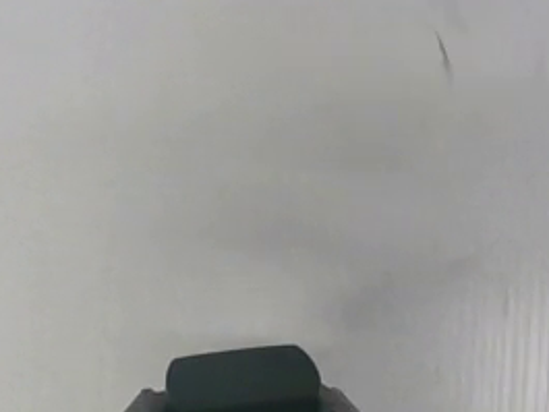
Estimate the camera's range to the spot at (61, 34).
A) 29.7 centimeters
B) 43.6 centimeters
A)
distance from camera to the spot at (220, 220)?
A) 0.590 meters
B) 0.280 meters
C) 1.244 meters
B)
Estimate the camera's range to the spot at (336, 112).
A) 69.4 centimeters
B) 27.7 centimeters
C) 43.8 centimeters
B)
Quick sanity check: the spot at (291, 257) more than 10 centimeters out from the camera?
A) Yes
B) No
A)
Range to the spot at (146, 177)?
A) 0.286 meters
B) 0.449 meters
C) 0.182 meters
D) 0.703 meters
A)
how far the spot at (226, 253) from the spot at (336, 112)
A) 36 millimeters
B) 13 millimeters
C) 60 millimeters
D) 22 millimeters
C)
